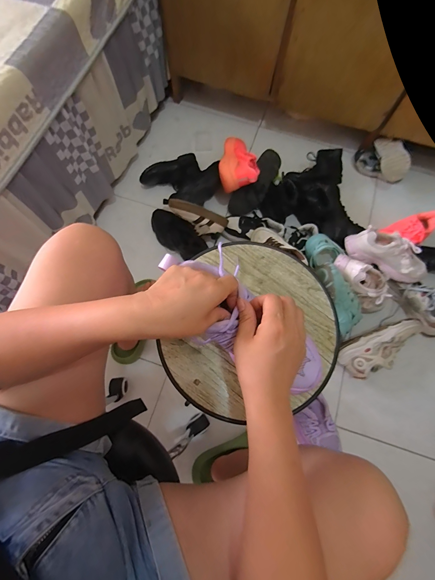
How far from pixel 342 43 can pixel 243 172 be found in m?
0.42

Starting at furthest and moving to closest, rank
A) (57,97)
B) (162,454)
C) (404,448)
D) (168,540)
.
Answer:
(404,448) → (57,97) → (162,454) → (168,540)

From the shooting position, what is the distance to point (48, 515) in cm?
27.1

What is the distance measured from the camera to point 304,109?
35.16 inches

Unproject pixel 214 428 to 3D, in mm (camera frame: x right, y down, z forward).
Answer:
(-8, 381, 743)

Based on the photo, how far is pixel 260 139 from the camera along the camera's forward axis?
1.03 m

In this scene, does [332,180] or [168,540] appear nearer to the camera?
[168,540]

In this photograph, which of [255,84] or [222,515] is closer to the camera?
[222,515]

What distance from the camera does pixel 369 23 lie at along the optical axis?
0.68 m

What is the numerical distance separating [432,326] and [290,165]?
2.227 feet

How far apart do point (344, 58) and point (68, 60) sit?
2.345 ft

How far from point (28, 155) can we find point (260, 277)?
55.5cm

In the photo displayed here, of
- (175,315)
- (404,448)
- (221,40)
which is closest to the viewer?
(175,315)

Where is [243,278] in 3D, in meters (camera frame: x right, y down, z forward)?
(0.042, -0.019, 0.440)

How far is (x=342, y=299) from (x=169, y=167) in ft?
2.25

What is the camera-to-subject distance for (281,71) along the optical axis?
838 millimetres

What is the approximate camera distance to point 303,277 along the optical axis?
44.3 cm

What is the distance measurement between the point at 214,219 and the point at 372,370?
0.62m

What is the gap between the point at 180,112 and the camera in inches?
41.94

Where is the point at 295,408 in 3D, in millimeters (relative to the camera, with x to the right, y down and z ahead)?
(111, 169, 385)

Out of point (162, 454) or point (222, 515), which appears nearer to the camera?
point (222, 515)

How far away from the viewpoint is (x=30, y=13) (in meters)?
0.56

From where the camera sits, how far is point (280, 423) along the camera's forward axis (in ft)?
0.85
